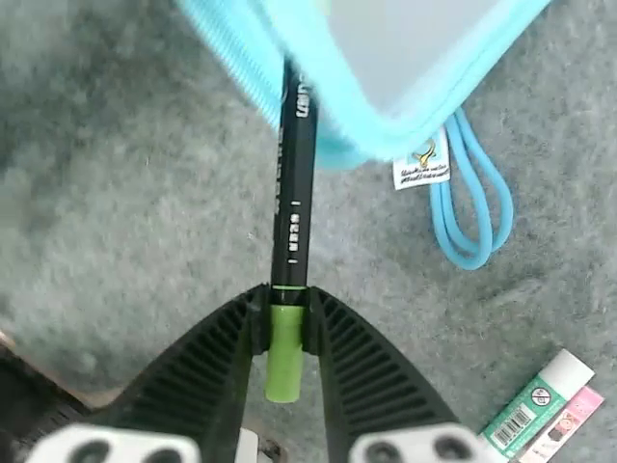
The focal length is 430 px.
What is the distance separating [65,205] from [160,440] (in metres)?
0.178

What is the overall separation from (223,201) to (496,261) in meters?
0.151

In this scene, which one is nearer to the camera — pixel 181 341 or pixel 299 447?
pixel 181 341

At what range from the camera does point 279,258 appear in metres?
0.131

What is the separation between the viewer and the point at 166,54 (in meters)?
0.203

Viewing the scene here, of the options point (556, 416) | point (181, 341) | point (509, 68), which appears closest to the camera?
point (181, 341)

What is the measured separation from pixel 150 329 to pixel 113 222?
0.060m

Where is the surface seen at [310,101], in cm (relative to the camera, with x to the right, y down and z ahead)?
(-0.2, -3.8, 12.8)

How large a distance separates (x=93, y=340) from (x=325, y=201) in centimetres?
14.3

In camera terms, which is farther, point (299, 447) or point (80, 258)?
point (299, 447)

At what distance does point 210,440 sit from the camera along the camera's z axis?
8.1cm

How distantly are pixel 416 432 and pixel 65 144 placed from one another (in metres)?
0.206

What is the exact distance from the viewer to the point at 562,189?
0.235 metres

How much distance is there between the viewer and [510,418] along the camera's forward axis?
0.254 meters

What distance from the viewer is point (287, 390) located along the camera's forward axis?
134mm

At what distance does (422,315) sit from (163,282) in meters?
0.142

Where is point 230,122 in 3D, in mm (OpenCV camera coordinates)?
(-42, -53, 212)

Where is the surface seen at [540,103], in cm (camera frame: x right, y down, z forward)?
(11.4, -6.6, 22.5)

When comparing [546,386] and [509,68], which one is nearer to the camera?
[509,68]

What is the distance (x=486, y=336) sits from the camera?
9.83 inches

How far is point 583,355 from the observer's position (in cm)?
25.8

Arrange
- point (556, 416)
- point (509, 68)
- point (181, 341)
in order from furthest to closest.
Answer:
point (556, 416), point (509, 68), point (181, 341)

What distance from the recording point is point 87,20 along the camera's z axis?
7.75 inches
